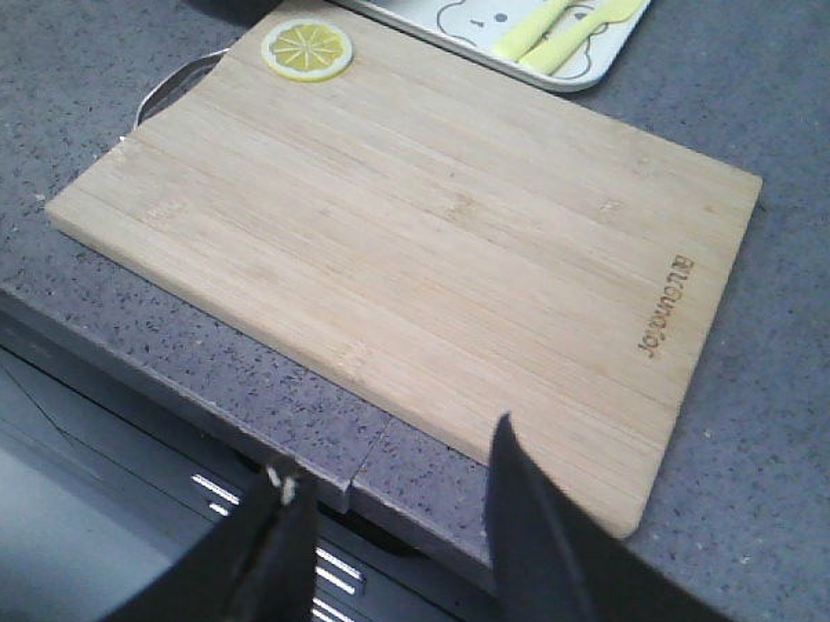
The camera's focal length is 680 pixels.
Per the wrist feed, pointing the jaws at the white tray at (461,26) needs a move up.
The white tray appears at a camera distance of 0.483 m.
Compared with the fingertips, the white tray sits off to the side by 0.048 m to the right.
The wooden cutting board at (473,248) is located 0.259 m from the end effector's fingertips.
